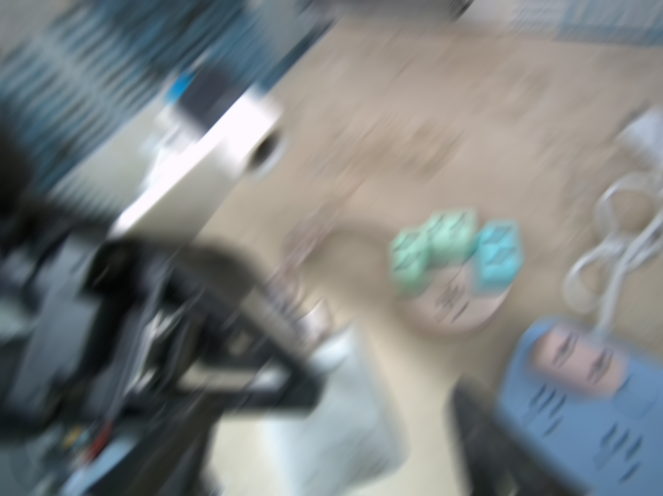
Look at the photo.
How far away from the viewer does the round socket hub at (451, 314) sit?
Close to 25.5 cm.
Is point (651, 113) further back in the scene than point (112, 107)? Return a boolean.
false
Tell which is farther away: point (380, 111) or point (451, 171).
Looks like point (380, 111).
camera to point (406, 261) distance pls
About 24.5 cm.
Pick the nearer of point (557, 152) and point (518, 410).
Point (518, 410), it seems.
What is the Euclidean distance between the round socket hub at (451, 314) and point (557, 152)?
I get 23.8 cm.
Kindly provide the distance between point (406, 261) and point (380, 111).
30.7 cm or so.
